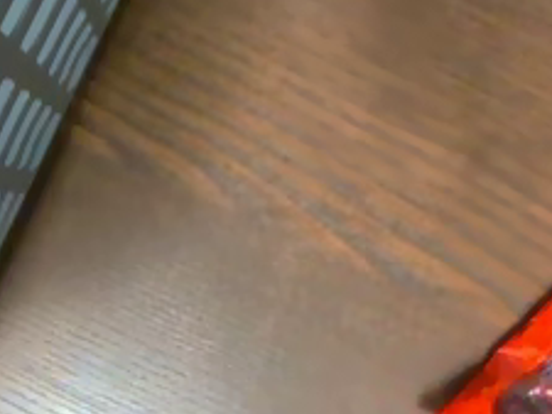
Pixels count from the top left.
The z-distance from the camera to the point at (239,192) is 38.2 centimetres.
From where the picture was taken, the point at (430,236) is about 38.1 centimetres away.
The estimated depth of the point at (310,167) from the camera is 38.3 centimetres.
